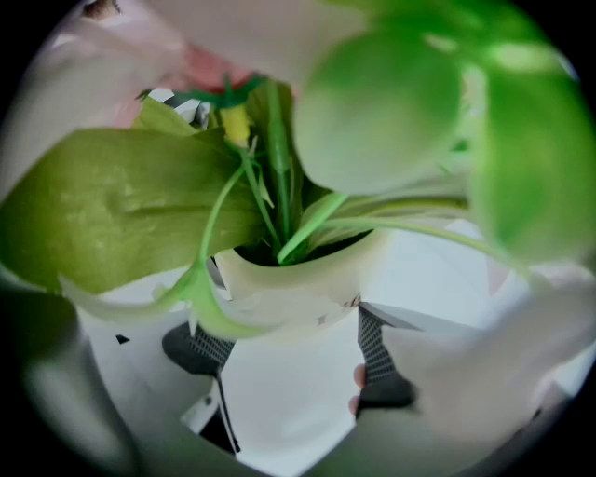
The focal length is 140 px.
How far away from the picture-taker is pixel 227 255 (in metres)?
0.078

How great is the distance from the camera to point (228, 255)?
0.255 feet
